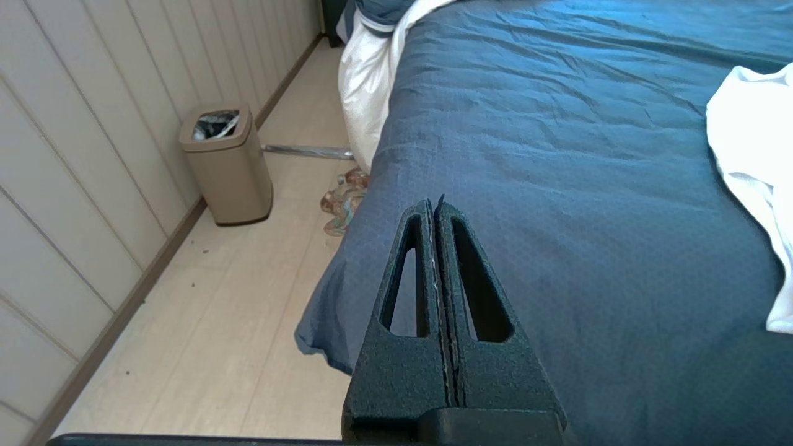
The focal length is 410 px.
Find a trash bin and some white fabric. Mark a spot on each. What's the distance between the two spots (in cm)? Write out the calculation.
Trash bin: pixel (219, 140), depth ~ 96.6 cm
White fabric: pixel (750, 106), depth ~ 47.4 cm
Difference across the image ~ 84.8 cm
Depth difference = 96.6 - 47.4 = 49.2 cm
Straight-line distance = sqrt(difference across the image**2 + depth difference**2) = sqrt(84.8**2 + 49.2**2) = 98.0 cm
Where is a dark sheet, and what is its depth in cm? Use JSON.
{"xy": [552, 95], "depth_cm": 52.1}
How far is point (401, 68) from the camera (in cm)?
64.7
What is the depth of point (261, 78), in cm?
147.0
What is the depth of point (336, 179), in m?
1.257
